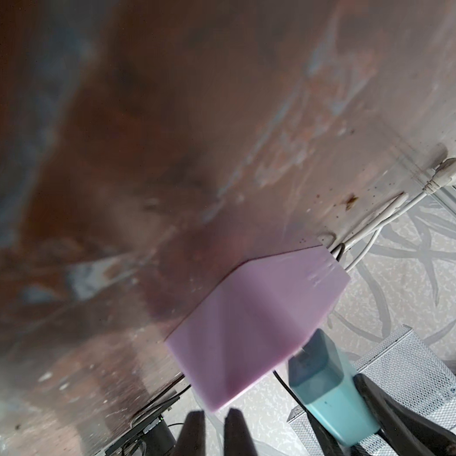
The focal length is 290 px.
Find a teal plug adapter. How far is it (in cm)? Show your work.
Location: (326, 392)
Edges: (305, 409), (354, 375)
Size in pixels = sqrt((354 - 305)^2 + (409 - 375)^2) = 60 px
True size: about 3.1 cm
Depth = focal length * true size / size in pixels = 290 * 3.1 / 60 = 15.0 cm
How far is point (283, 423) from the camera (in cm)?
79.3
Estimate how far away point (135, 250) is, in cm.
4.5
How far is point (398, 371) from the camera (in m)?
0.71
